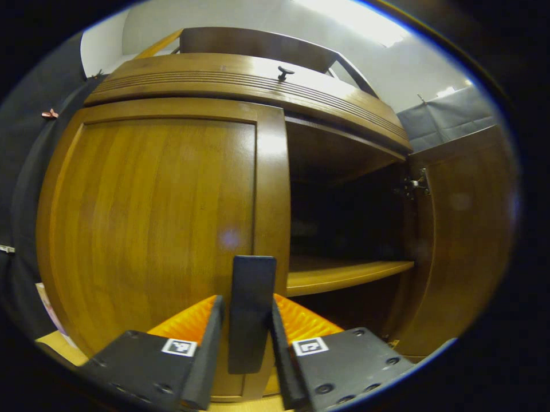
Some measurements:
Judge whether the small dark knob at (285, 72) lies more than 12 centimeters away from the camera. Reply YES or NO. YES
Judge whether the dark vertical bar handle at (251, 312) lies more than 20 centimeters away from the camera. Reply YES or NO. NO
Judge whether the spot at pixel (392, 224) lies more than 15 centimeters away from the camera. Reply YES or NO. YES
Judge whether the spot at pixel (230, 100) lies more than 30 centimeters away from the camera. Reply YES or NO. NO
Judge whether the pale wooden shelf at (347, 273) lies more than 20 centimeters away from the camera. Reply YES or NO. YES
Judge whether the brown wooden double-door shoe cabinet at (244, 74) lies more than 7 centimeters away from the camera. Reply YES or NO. YES
